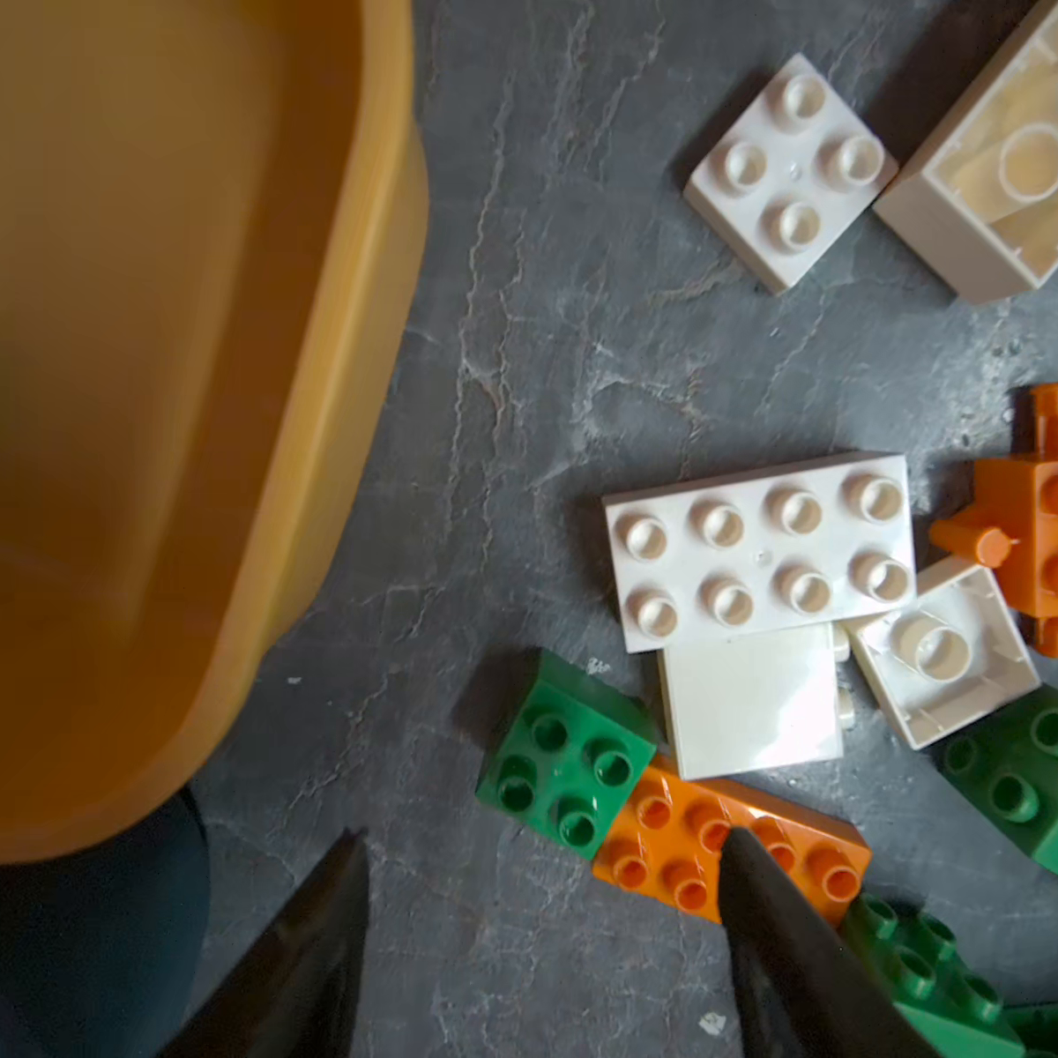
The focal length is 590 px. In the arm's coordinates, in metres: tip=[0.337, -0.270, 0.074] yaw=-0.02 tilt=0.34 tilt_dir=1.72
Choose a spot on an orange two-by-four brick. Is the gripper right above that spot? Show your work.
Orange two-by-four brick: at (666, 856)
Where the gripper would land: (555, 740)
Gap right in the picture ≈ 0.027 m
Gap up in the picture ≈ -0.034 m
Picture right, in the arm's axes = (cos(yaw), sin(yaw)) = (cos(-0.02), sin(-0.02)) = (1.000, -0.020)
Picture up, in the arm's axes = (-sin(yaw), cos(yaw)) = (0.020, 1.000)
Move = gap right × picture right + gap up × picture up = 0.027 × (1.000, -0.020) + (-0.034) × (0.020, 1.000) = (0.026, -0.035) m
New position = tip + move = (0.337, -0.270) + (0.026, -0.035) = (0.363, -0.305) m
Length of the move = √(0.026² + (-0.035)²) = 0.044 m
Lined up (within 0.02 m)? 0.044 ≥ 0.02, so no
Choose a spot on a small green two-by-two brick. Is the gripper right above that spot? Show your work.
Small green two-by-two brick: at (565, 756)
Where the gripper would land: (555, 740)
Gap right in the picture ≈ 0.002 m
Gap up in the picture ≈ -0.003 m
Picture right, in the arm's axes = (cos(yaw), sin(yaw)) = (cos(-0.02), sin(-0.02)) = (1.000, -0.020)
Picture up, in the arm's axes = (-sin(yaw), cos(yaw)) = (0.020, 1.000)
Move = gap right × picture right + gap up × picture up = 0.002 × (1.000, -0.020) + (-0.003) × (0.020, 1.000) = (0.002, -0.003) m
New position = tip + move = (0.337, -0.270) + (0.002, -0.003) = (0.339, -0.273) m
Length of the move = √(0.002² + (-0.003)²) = 0.004 m
Lined up (within 0.02 m)? 0.004 < 0.02, so yes
